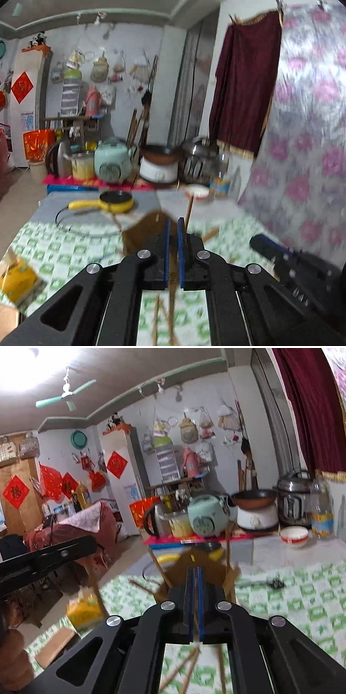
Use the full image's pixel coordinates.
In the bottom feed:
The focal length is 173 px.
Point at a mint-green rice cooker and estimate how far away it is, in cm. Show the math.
Position in the image: (207, 519)
Edges: (190, 522), (223, 510)
Apparent size = √((223 - 190)² + (522 - 510)²) = 35 px
Real size ≈ 19.0 cm
Depth = focal length · real size / apparent size = 173 · 19.0 / 35 = 93.9 cm
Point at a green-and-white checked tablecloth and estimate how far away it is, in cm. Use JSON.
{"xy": [317, 601], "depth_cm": 31.2}
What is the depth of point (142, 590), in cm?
55.7
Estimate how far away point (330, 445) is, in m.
0.538
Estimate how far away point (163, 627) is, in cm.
6.6
